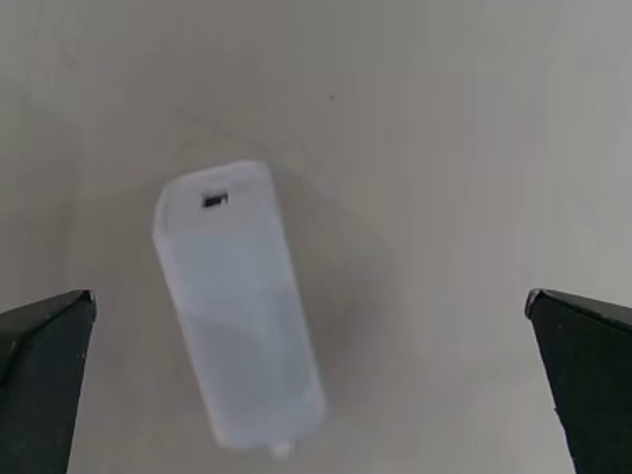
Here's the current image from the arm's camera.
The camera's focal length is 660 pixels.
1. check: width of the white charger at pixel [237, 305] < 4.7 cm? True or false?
true
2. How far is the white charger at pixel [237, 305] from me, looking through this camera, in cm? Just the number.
11.7
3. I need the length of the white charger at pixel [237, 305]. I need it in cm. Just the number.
5.6
